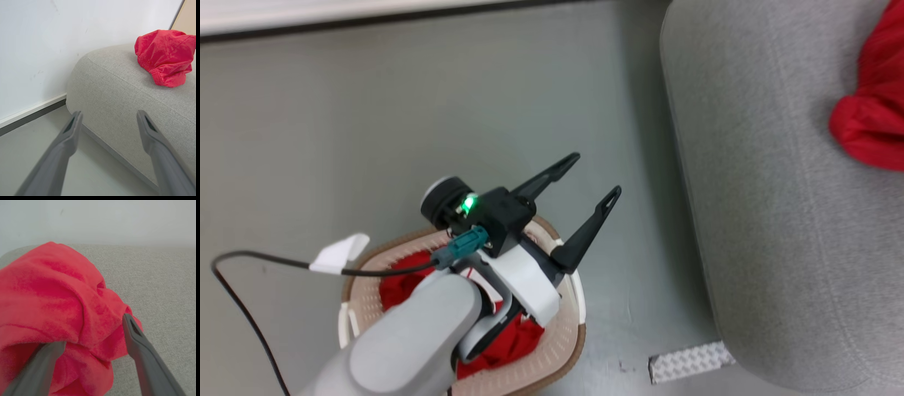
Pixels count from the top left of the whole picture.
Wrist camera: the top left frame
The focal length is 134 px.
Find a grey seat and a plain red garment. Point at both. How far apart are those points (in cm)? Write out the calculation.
Grey seat: pixel (177, 116), depth: about 30.7 cm
Plain red garment: pixel (166, 57), depth: about 32.7 cm
Difference across the image: about 14.6 cm
Depth difference = 32.7 - 30.7 = 2.0 cm
Straight-line distance = sqrt(difference across the image^2 + depth difference^2) = sqrt(14.6^2 + 2.0^2) = 14.7 cm
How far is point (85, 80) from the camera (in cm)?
40.2
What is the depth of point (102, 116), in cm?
40.3
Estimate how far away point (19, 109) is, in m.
0.482
